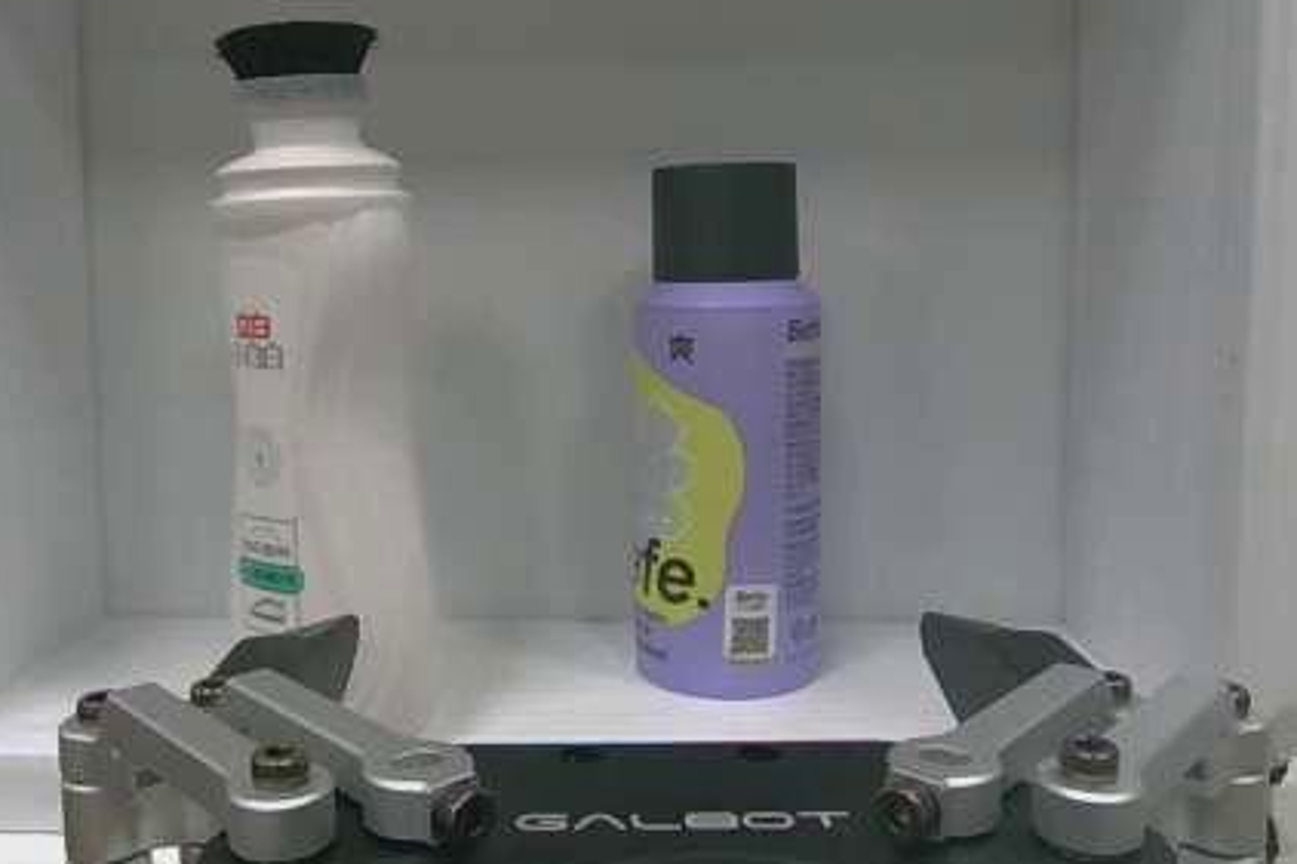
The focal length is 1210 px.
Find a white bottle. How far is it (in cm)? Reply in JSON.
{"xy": [311, 204], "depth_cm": 24.6}
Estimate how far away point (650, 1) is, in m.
0.31
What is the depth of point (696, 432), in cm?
26.9
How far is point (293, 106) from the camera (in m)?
0.25
